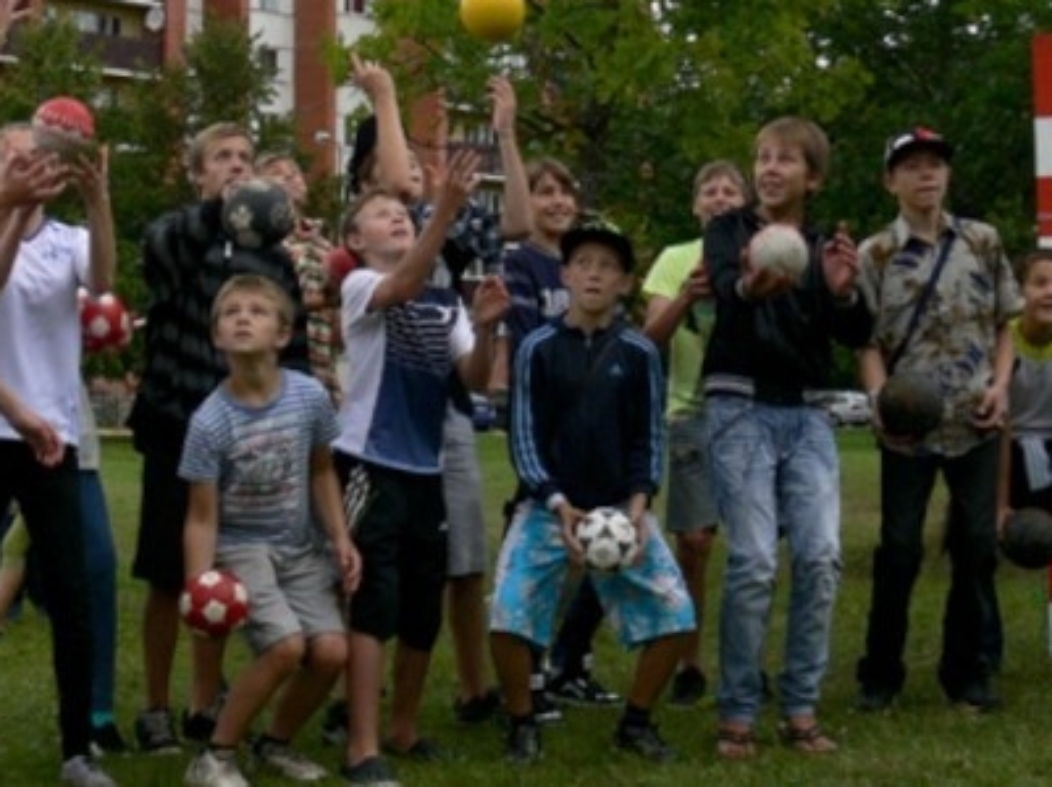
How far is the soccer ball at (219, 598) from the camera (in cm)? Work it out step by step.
Edges: (181, 602), (249, 602)
Physical size ~ 20.6 cm
Size in the image = 249 - 181 = 68 px
Focal length ~ 2170 px
Depth = focal length * physical size / size in the image = 2170 * 20.6 / 68 = 657.4 cm
